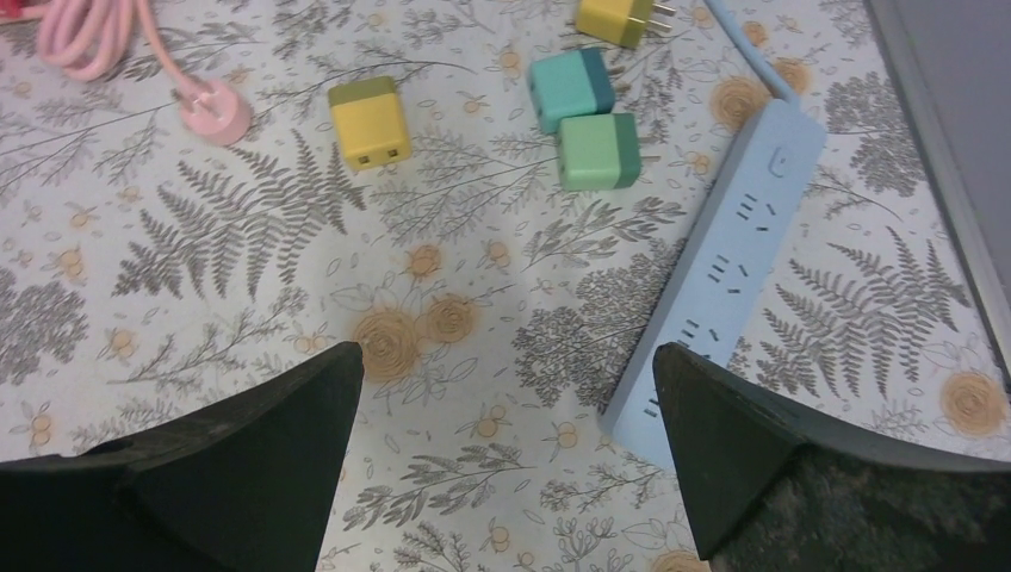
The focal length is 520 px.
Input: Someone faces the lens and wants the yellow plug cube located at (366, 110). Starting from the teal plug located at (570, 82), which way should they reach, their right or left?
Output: right
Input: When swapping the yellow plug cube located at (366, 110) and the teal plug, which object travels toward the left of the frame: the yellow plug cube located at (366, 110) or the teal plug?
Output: the teal plug
